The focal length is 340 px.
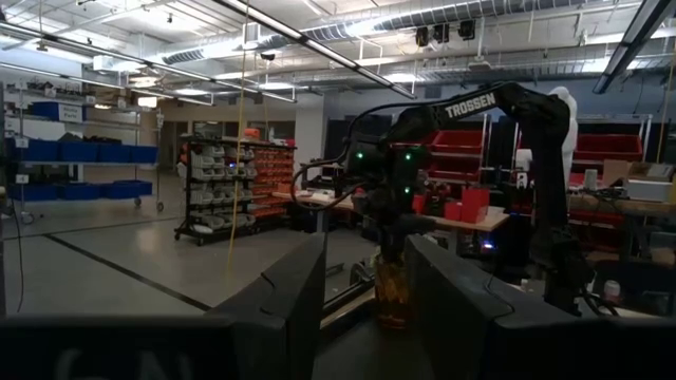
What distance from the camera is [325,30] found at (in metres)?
3.709

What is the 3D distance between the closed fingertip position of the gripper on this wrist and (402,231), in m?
0.490

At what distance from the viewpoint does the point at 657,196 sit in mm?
1644

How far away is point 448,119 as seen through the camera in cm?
59.3

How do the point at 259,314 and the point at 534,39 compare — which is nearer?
the point at 259,314

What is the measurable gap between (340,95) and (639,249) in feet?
13.532

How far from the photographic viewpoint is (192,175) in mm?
4064

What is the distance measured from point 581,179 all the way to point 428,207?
0.896m

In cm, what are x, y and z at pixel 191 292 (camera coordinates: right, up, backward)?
(-115.7, -77.8, -265.1)

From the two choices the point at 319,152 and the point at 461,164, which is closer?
the point at 461,164

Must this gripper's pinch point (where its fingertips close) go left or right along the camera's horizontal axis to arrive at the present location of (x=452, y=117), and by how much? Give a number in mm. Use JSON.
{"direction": "right", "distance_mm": 185}

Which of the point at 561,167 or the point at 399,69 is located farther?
the point at 399,69

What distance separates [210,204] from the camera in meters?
4.202

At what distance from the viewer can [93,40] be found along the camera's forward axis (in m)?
4.621

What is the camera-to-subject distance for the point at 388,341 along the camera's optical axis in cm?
55.6

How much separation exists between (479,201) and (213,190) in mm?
3229

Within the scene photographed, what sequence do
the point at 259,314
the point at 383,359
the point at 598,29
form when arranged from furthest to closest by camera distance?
1. the point at 598,29
2. the point at 383,359
3. the point at 259,314

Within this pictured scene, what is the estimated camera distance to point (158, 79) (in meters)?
5.086

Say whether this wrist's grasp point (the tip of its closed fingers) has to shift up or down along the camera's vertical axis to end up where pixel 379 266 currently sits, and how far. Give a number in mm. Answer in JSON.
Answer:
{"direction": "down", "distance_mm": 119}

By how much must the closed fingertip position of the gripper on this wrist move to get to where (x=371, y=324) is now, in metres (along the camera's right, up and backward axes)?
(0.045, -0.216, -0.501)

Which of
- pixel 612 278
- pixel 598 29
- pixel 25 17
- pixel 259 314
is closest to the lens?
pixel 259 314

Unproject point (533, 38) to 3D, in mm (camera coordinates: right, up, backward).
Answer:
(2093, 1671, -3658)

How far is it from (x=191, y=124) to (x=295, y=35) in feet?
7.708

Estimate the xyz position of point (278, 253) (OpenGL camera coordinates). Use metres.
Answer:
(-0.687, -0.675, -3.801)

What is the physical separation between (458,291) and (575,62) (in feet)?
15.492

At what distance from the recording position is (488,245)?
275.1 cm

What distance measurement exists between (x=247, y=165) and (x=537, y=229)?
422.9 cm
